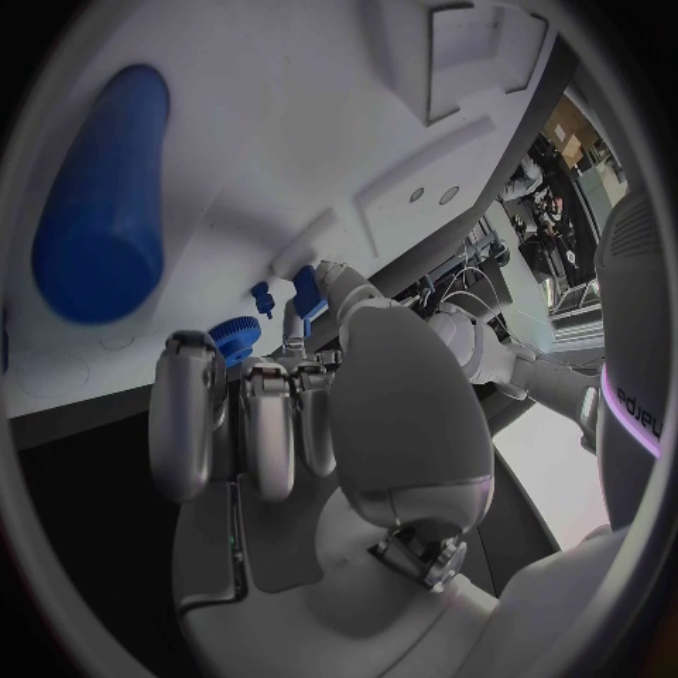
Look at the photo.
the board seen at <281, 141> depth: 5 cm
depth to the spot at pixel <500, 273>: 109 cm
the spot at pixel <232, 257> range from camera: 9 cm
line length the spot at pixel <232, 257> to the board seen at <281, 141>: 6 cm
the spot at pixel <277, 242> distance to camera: 10 cm
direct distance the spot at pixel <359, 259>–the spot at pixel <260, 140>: 15 cm
